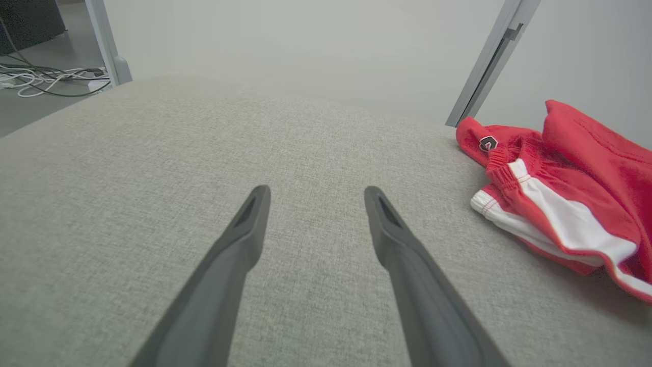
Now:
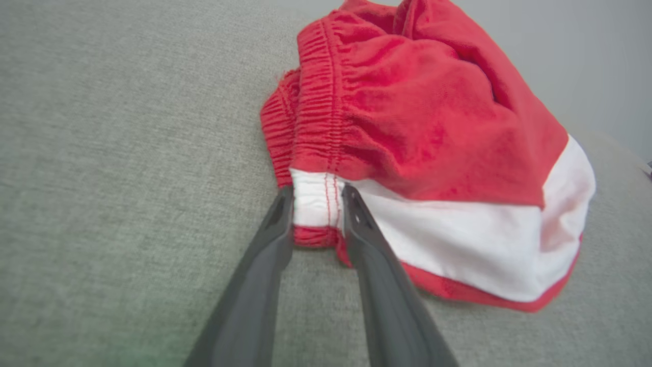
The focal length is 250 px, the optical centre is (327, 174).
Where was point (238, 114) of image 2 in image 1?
[347, 208]
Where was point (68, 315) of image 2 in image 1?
[275, 335]
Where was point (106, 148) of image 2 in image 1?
[278, 234]
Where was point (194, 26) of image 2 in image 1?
[308, 141]
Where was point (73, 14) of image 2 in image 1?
[238, 140]
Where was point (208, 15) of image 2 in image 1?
[314, 131]
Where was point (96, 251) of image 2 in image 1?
[284, 298]
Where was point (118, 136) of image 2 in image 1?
[283, 225]
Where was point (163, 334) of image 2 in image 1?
[326, 352]
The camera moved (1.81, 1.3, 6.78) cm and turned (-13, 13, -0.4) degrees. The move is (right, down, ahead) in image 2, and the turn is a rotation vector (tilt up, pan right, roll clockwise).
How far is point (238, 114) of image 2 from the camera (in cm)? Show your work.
In image 1: (347, 208)
Lens distortion: small
With the camera's turn undone = (347, 208) rotated by (13, -13, 0.4) degrees = (290, 151)
Disparity in x = 290 - 238 = 52 px
Pixels from centre = 290 - 327 = -37 px
Depth = (focal length * move right - pixels from centre * move ahead) / disparity = (250 * 1.81 - (-37) * 6.78) / 52 = (452.5 - (-250.86)) / 52 = 703.36 / 52 = 13.5 cm
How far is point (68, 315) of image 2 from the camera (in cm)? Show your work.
In image 1: (275, 335)
Lens distortion: too large to triangulate
Depth by eye ~ 6.8 cm
